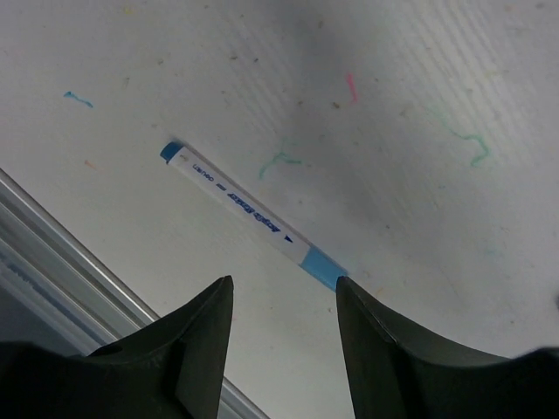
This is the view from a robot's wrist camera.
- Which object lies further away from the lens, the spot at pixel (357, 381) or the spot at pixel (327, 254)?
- The more distant is the spot at pixel (327, 254).
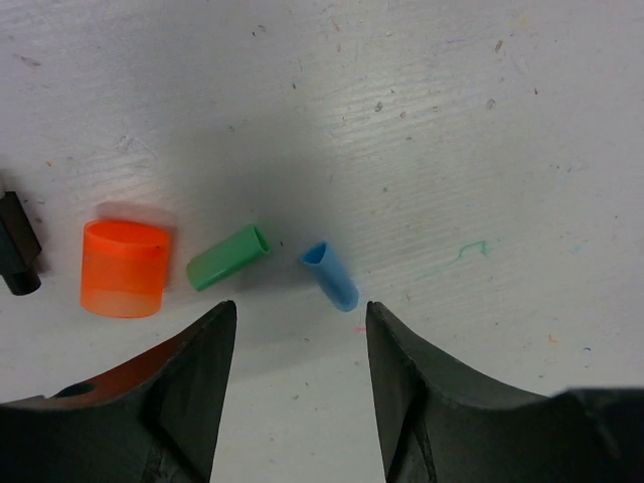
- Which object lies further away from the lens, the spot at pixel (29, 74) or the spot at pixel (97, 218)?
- The more distant is the spot at pixel (97, 218).
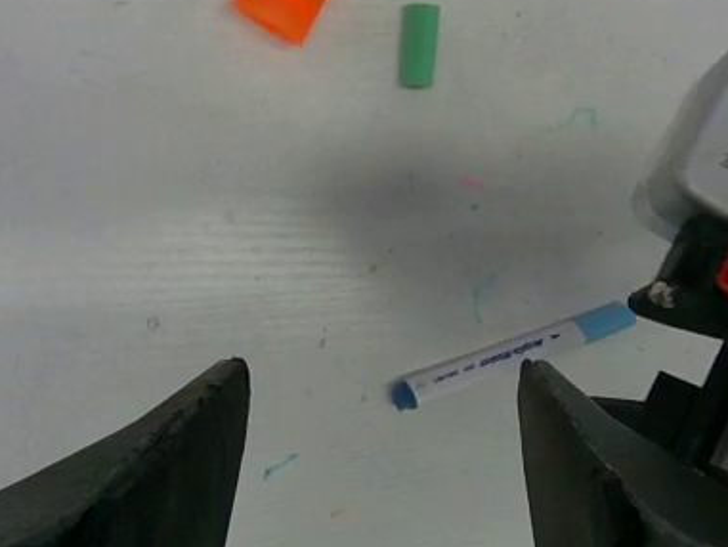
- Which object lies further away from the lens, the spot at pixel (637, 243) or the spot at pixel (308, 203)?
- The more distant is the spot at pixel (637, 243).
